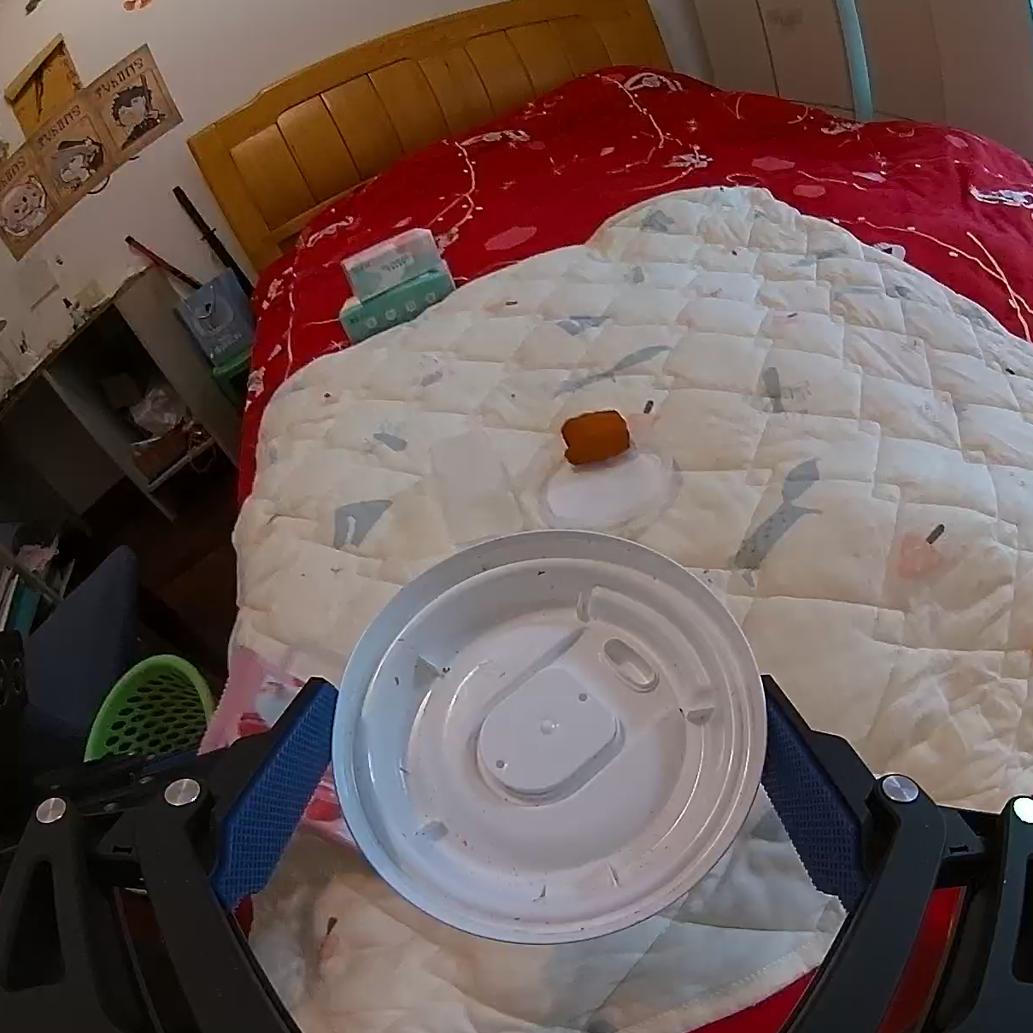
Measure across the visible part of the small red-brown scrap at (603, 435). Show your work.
Physical span ≈ 4.3 cm
Edge pixels: (565, 443), (628, 430)
Span in the image = √((628 − 565)² + (443 − 430)²) = 64 px
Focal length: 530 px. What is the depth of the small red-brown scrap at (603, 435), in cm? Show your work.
Distance = focal length × physical span ÷ span in the image = 530 × 4.3 ÷ 64 = 35.6 cm
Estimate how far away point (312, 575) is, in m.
0.335
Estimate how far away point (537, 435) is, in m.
0.386
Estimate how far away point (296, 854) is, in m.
0.234
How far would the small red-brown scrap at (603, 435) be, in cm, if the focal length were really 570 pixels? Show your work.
Distance = focal length × physical span ÷ span in the image = 570 × 4.3 ÷ 64 = 38.3 cm
